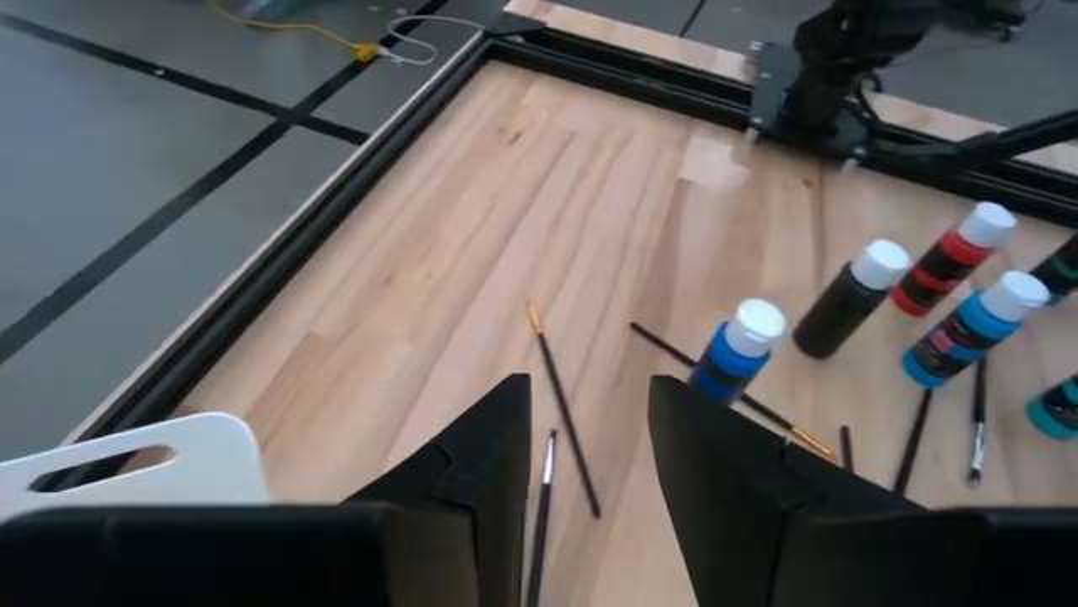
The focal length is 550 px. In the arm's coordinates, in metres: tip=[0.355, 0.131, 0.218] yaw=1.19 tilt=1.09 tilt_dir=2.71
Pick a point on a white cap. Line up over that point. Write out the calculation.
White cap: at (881, 263)
Spot straight below the gripper: below the picture
Offset right in the picture ≈ 0.218 m
Offset up in the picture ≈ 0.194 m
Picture right, in the arm's axes = (cos(yaw), sin(yaw)) = (cos(1.19), sin(1.19)) = (0.372, 0.928)
Picture up, in the arm's axes = (-sin(yaw), cos(yaw)) = (-0.928, 0.372)
Move = offset right × picture right + offset up × picture up = 0.218 × (0.372, 0.928) + 0.194 × (-0.928, 0.372) = (-0.099, 0.274) m
Target = tip + move = (0.355, 0.131) + (-0.099, 0.274) = (0.256, 0.405) m
Distance to move = √((-0.099)² + 0.274²) = 0.291 m
Lined up already (within 0.02 m)? 0.291 ≥ 0.02, so no
